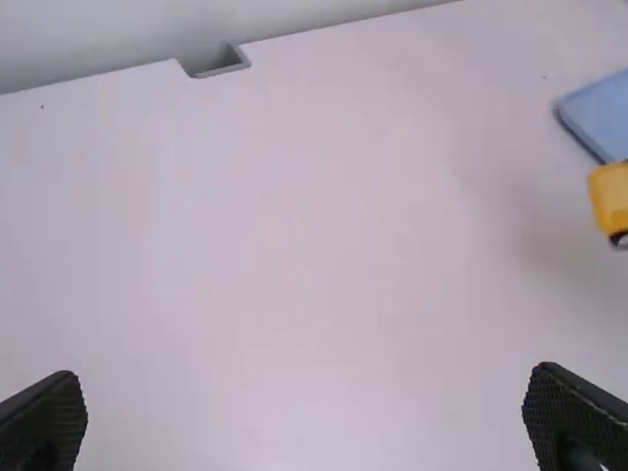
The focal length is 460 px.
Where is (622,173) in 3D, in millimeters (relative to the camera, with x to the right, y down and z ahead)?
(222, -45, 331)

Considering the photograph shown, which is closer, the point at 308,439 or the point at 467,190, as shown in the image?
the point at 308,439

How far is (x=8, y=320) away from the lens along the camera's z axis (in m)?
0.268

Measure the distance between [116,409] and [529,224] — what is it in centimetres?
39.0

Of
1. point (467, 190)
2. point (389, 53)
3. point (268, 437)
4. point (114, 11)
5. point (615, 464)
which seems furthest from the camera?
point (389, 53)

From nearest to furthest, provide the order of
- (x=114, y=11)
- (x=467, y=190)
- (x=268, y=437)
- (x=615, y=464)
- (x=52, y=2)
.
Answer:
(x=615, y=464) → (x=268, y=437) → (x=52, y=2) → (x=114, y=11) → (x=467, y=190)

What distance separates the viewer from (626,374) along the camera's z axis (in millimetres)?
394

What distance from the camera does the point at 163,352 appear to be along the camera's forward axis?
28.6 centimetres

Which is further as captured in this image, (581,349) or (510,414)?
(581,349)

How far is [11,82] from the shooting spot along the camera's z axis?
0.366m

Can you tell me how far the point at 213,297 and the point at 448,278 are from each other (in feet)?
0.641

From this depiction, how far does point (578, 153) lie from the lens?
537mm

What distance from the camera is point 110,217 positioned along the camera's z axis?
32.0 cm

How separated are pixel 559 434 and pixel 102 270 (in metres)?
0.284

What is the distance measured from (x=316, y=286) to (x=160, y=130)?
0.179 meters

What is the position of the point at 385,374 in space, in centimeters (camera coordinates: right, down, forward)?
(5.0, 9.8, 32.6)

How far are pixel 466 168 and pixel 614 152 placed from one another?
22.5cm

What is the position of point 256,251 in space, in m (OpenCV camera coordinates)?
(-0.043, 0.012, 0.342)

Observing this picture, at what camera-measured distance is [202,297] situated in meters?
0.312

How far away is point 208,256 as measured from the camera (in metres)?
0.328

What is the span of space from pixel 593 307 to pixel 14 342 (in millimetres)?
457

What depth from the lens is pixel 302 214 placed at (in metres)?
0.372

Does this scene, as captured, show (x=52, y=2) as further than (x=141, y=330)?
Yes
